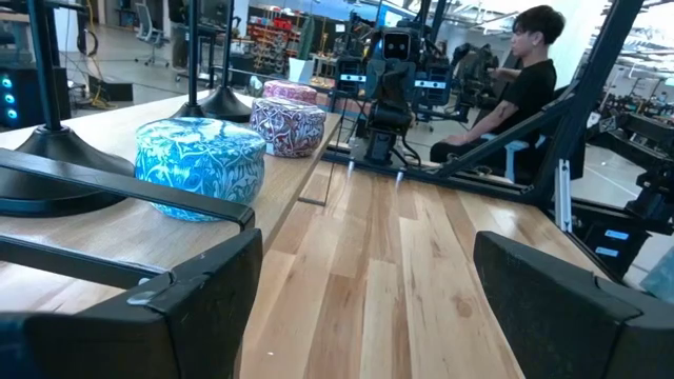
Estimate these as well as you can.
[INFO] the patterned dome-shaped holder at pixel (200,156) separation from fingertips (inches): 3.9
